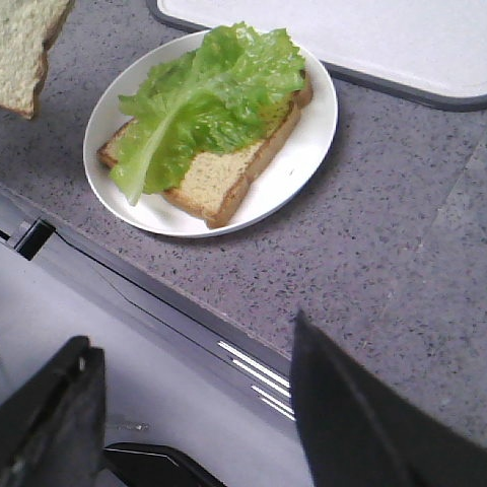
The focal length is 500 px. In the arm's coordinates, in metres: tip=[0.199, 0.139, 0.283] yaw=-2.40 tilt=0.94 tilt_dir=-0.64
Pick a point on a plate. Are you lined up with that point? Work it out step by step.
Plate: at (299, 159)
Going straight down, the gripper lands at: (285, 464)
Offset right in the picture: about 0.034 m
Offset up in the picture: about 0.182 m
Picture right, in the arm's axes = (cos(yaw), sin(yaw)) = (cos(-2.40), sin(-2.40)) = (-0.737, -0.675)
Picture up, in the arm's axes = (-sin(yaw), cos(yaw)) = (0.675, -0.737)
Move = offset right * picture right + offset up * picture up = 0.034 * (-0.737, -0.675) + 0.182 * (0.675, -0.737) = (0.098, -0.157) m
New position = tip + move = (0.199, 0.139) + (0.098, -0.157) = (0.297, -0.018) m
Length of the move = sqrt(0.098^2 + (-0.157)^2) = 0.185 m
Lined up (within 0.02 m)? 0.185 >= 0.02, so no
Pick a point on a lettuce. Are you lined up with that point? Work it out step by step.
Lettuce: at (206, 100)
Going straight down, the gripper lands at: (285, 464)
Offset right in the picture: about -0.019 m
Offset up in the picture: about 0.214 m
Picture right, in the arm's axes = (cos(yaw), sin(yaw)) = (cos(-2.40), sin(-2.40)) = (-0.737, -0.675)
Picture up, in the arm's axes = (-sin(yaw), cos(yaw)) = (0.675, -0.737)
Move = offset right * picture right + offset up * picture up = -0.019 * (-0.737, -0.675) + 0.214 * (0.675, -0.737) = (0.158, -0.145) m
New position = tip + move = (0.199, 0.139) + (0.158, -0.145) = (0.357, -0.006) m
Length of the move = sqrt(0.158^2 + (-0.145)^2) = 0.214 m
Lined up (within 0.02 m)? 0.214 >= 0.02, so no
